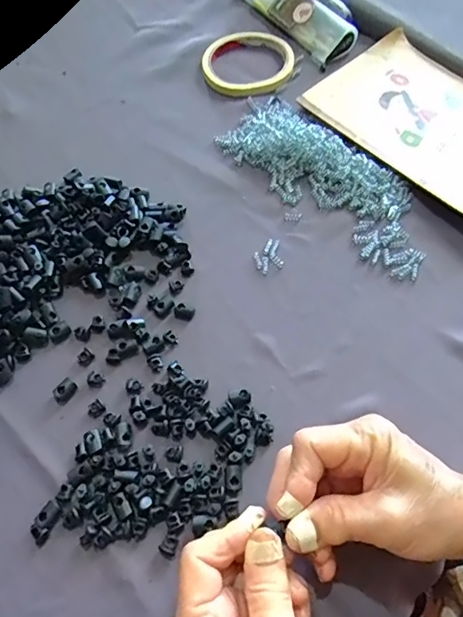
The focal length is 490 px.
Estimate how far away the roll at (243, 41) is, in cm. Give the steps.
Edges: (201, 64), (295, 64)
Real size: about 9.5 cm
Size in the image = 295 - 201 = 94 px
Distance from the camera = focal length * real size / size in the image = 490 * 9.5 / 94 = 49.5 cm
